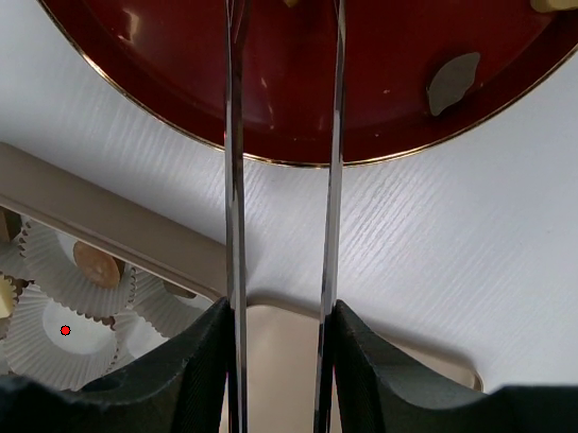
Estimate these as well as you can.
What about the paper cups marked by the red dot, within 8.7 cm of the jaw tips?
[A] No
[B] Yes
A

